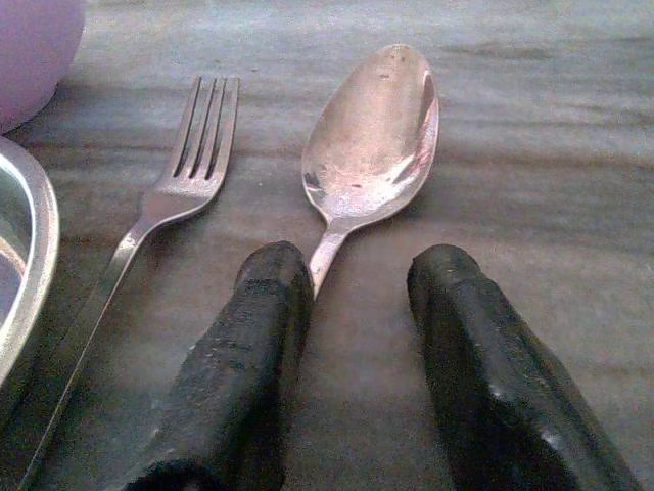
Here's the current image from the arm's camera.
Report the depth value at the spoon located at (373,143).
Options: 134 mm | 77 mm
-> 134 mm
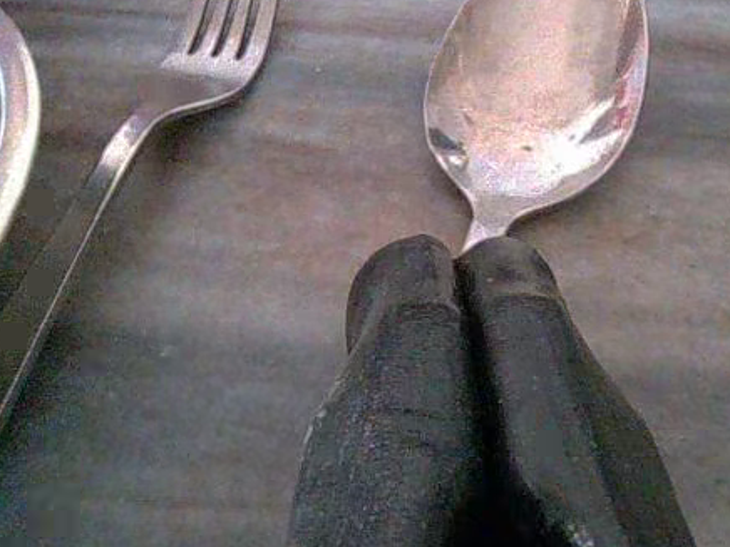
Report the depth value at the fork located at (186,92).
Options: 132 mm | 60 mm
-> 132 mm
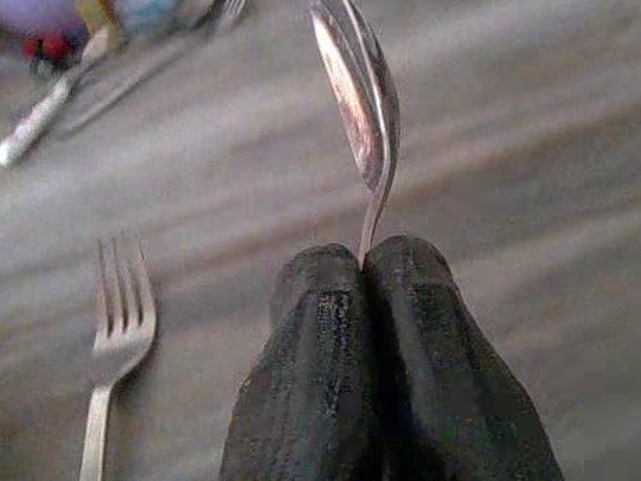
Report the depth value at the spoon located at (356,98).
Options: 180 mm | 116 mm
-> 116 mm
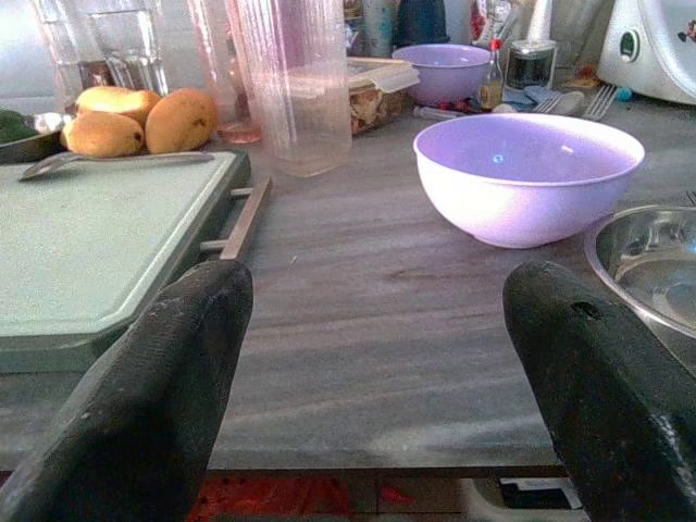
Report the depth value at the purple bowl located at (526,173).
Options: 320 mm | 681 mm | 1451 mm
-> 320 mm
